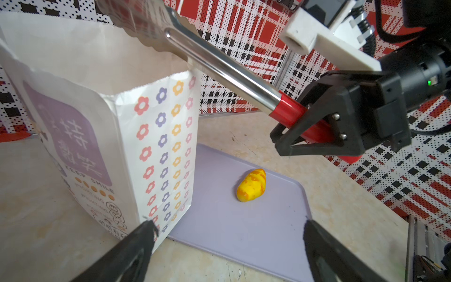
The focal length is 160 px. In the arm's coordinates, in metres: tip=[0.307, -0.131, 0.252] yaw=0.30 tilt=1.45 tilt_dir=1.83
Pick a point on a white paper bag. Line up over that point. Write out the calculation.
White paper bag: pixel (134, 113)
Spot straight below the gripper: below the image
Gap right in the image ≈ -0.077 m
Gap up in the image ≈ 0.057 m
Image right, in the arm's axes = (cos(yaw), sin(yaw)) = (cos(0.30), sin(0.30)) = (0.955, 0.296)
Image up, in the arm's axes = (-sin(yaw), cos(yaw)) = (-0.296, 0.955)
Move = gap right × image right + gap up × image up = -0.077 × (0.955, 0.296) + 0.057 × (-0.296, 0.955) = (-0.090, 0.032) m
Target = tip + move = (0.307, -0.131) + (-0.090, 0.032) = (0.217, -0.099) m
Distance to move = √((-0.090)² + 0.032²) = 0.096 m
Already lined up (within 0.02 m)? 0.096 ≥ 0.02, so no
